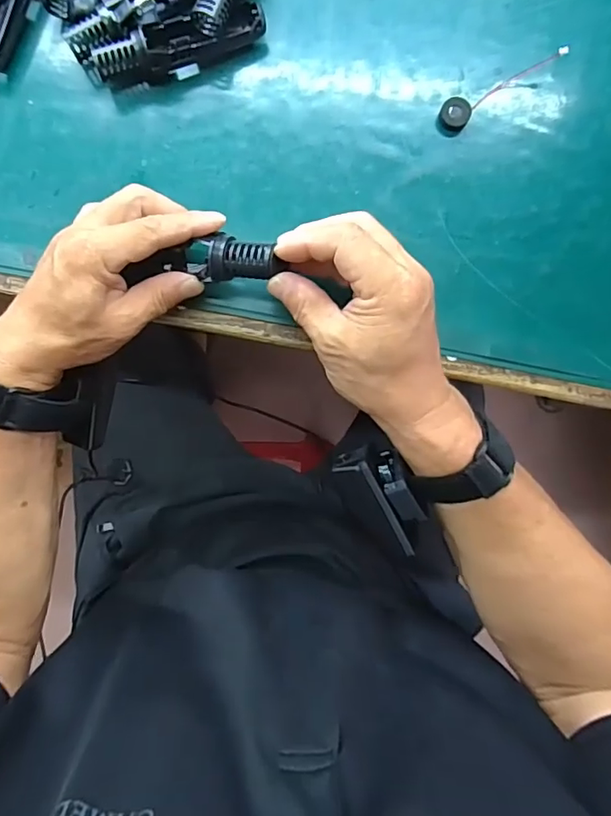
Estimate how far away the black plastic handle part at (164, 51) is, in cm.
37.1
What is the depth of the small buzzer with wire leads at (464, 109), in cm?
36.9
